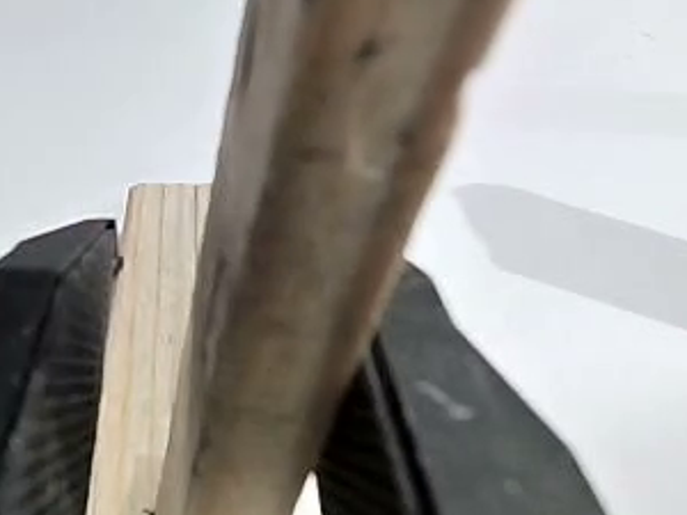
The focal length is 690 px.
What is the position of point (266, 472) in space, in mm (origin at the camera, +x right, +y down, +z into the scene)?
(-7, 20, 65)

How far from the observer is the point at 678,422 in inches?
7.49

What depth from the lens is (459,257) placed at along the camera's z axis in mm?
223

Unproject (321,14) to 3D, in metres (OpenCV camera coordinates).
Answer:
(-0.001, -0.014, 0.040)

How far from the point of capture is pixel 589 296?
0.221 m

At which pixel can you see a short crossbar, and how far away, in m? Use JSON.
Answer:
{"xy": [383, 42], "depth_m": 0.041}

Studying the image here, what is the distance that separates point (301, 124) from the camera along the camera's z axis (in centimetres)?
4.4

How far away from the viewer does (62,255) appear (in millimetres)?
77

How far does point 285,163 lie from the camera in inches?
1.82

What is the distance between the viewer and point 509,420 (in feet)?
0.218

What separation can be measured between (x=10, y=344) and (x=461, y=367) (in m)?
0.043

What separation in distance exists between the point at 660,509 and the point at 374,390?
0.129m

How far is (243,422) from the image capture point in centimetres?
6.1
